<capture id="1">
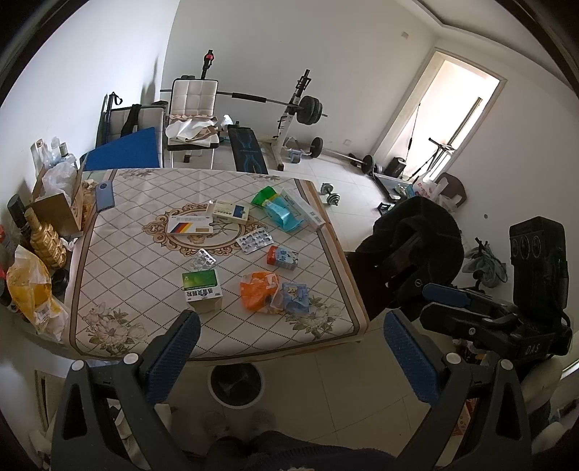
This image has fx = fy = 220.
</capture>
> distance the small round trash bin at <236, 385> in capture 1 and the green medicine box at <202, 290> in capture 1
About 763 millimeters, straight-line.
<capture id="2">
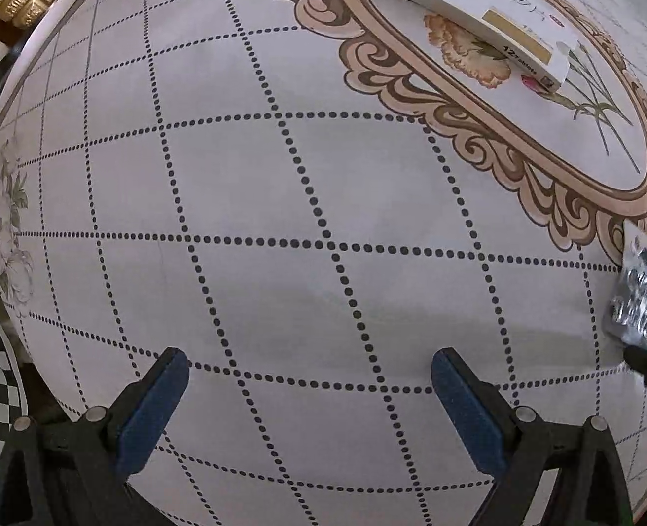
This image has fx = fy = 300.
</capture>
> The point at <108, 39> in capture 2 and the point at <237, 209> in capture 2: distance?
That's roughly 204 millimeters.
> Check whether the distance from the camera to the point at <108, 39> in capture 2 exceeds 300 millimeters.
No
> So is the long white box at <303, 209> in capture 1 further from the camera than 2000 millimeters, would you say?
No
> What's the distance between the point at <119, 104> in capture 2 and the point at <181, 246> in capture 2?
They're about 112 millimeters apart.
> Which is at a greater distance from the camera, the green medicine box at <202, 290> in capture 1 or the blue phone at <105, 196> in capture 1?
Probably the blue phone.
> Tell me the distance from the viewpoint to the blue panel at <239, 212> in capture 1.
Approximately 736 millimeters.
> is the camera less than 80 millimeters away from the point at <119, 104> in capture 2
No
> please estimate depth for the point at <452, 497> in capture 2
122 millimeters, roughly.
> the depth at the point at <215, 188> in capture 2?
135 millimeters, roughly.
